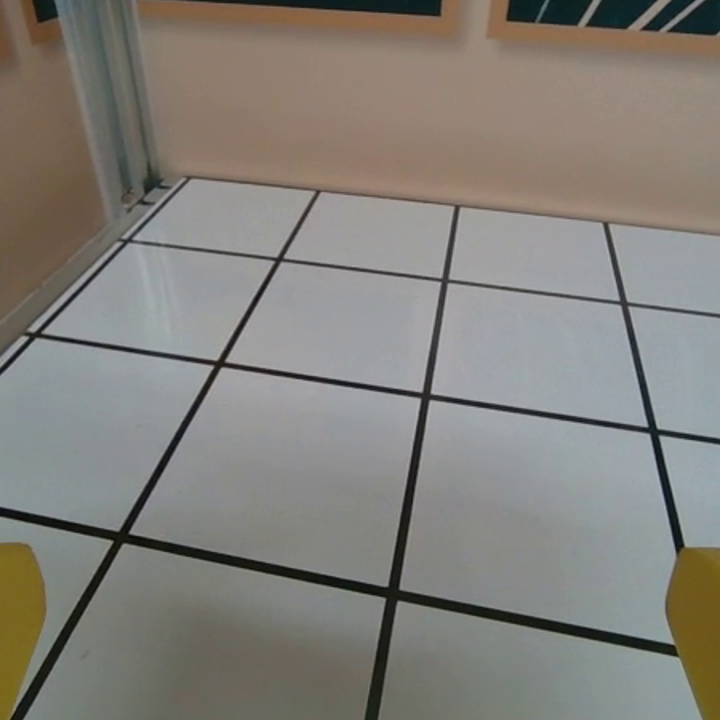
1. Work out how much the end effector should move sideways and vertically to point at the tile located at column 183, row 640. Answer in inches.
2.1 in to the left and 3.9 in down in the gripper frame.
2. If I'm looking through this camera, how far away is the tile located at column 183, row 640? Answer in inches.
7.8 in from the camera.
